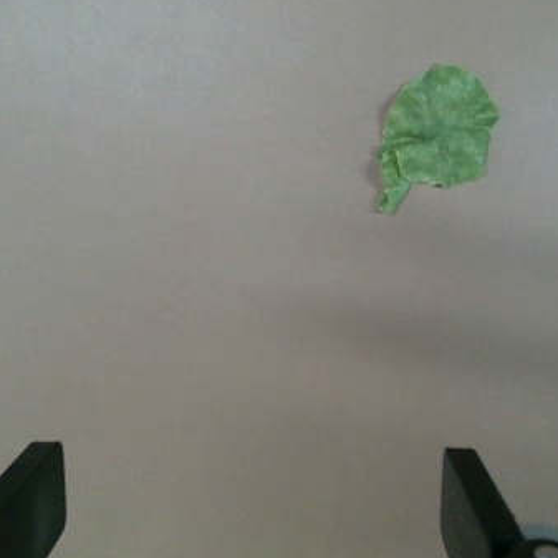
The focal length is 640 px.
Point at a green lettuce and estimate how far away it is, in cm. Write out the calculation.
Position in the image: (442, 115)
Edges: (382, 130), (487, 155)
Apparent size = sqrt((487 - 382)^2 + (155 - 130)^2) = 108 px
True size: about 10.4 cm
Distance = focal length * true size / apparent size = 640 * 10.4 / 108 = 61.6 cm
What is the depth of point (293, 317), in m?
0.652
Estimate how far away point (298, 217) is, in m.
0.634
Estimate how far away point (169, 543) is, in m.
0.695
